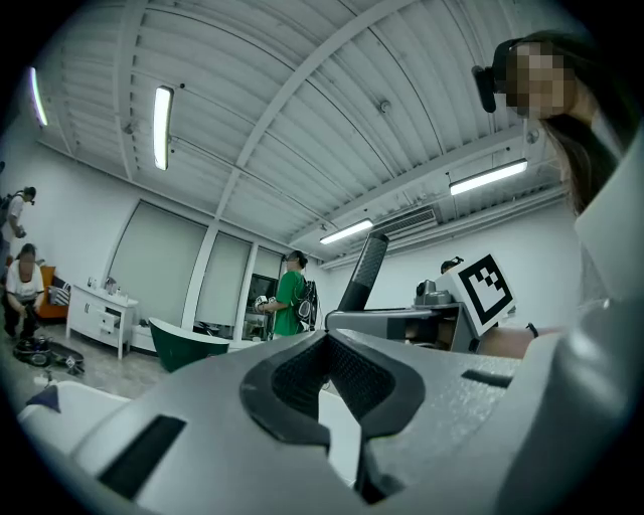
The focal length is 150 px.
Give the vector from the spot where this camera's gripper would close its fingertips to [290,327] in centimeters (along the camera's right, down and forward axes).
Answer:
(-30.2, 58.5, 115.2)

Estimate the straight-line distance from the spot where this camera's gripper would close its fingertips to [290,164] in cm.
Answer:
218.5

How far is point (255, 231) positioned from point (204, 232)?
41.58 inches

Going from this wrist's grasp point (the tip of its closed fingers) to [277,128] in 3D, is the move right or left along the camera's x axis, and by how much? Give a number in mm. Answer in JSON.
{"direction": "left", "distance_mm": 522}

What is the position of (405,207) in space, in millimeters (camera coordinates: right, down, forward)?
(1419, -841, 2390)

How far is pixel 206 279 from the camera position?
2.47 meters

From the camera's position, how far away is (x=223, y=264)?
277.0 centimetres

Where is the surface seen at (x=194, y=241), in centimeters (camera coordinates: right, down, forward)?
(-251.7, -27.5, 244.5)

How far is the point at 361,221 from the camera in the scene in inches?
94.78

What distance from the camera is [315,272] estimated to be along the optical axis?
13.916ft

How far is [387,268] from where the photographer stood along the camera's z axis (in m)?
3.32

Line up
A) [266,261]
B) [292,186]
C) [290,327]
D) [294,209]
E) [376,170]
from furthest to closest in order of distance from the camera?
[266,261] > [294,209] > [292,186] > [376,170] > [290,327]

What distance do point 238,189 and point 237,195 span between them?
17.2 cm

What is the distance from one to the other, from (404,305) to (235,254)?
3.66 metres

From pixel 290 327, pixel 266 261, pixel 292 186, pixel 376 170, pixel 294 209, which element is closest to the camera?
pixel 290 327

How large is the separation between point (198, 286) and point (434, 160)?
4.12m

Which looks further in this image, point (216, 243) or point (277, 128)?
point (216, 243)

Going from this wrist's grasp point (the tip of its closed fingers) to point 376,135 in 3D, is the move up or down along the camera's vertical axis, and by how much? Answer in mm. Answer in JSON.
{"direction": "up", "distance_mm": 1397}

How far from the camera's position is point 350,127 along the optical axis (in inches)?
52.17

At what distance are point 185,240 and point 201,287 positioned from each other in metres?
0.95

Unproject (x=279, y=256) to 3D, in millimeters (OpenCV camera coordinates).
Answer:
(-1118, 27, 3756)

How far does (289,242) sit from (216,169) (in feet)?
7.02

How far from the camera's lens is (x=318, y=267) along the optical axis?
14.349 ft

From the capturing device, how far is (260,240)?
11.078 feet

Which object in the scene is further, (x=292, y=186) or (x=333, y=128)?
(x=292, y=186)

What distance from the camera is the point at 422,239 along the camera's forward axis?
2.62 metres

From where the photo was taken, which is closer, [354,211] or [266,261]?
[354,211]
